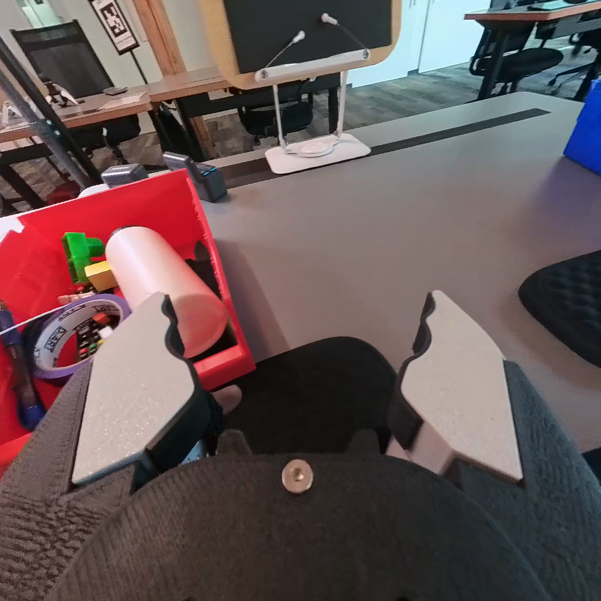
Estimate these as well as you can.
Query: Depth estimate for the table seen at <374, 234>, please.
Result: about 37.3cm
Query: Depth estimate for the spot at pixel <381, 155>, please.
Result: about 55.3cm
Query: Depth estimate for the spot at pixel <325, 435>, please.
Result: about 19.0cm
